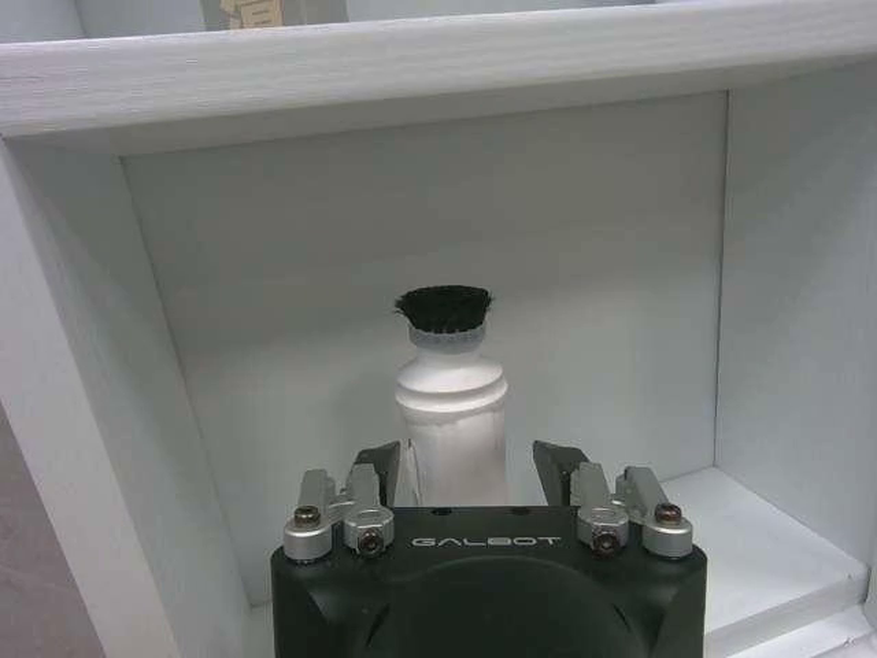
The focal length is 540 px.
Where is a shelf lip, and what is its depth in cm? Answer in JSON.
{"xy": [134, 95], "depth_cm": 11.3}
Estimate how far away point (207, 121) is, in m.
0.126
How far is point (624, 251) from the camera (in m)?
0.261
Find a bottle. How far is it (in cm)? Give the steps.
Location: (452, 390)
Edges: (396, 397), (504, 396)
Size in pixels = √((504 - 396)² + (397 - 396)²) = 108 px
Physical size ≈ 3.6 cm
Depth = focal length × physical size / size in pixels = 540 × 3.6 / 108 = 18.0 cm
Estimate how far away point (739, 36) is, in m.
0.148
